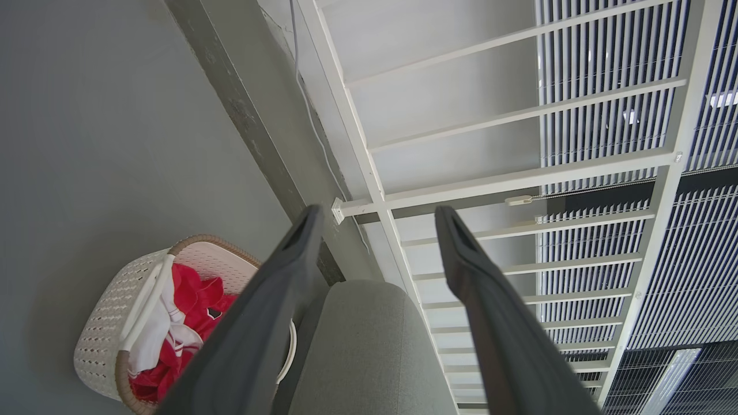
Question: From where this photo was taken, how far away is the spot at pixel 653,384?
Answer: 138.4 centimeters

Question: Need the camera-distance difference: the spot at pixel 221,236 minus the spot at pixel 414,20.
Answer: -23.8 centimeters

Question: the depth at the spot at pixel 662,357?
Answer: 126.3 centimeters

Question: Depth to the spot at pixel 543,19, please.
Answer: 65.8 centimeters

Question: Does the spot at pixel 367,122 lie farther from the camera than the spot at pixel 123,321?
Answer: yep

